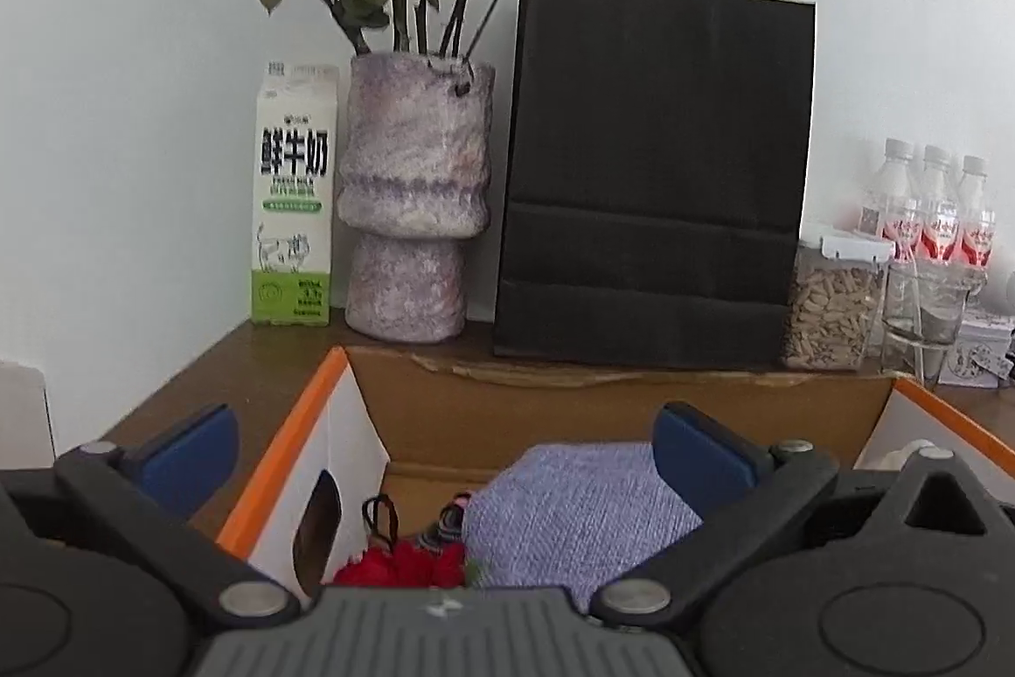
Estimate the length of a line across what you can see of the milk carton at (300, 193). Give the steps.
True size: about 7.1 cm
Endpoints: (252, 192), (333, 195)
Size in the image = sqrt((333 - 252)^2 + (195 - 192)^2) = 81 px
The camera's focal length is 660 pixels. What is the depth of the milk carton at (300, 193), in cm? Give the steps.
Distance = focal length * true size / size in the image = 660 * 7.1 / 81 = 57.9 cm
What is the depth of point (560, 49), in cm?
50.9
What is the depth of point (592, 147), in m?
0.516
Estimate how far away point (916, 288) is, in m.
0.491
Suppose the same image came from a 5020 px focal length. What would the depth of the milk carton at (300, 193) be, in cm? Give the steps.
Distance = focal length * true size / size in the image = 5020 * 7.1 / 81 = 440.0 cm
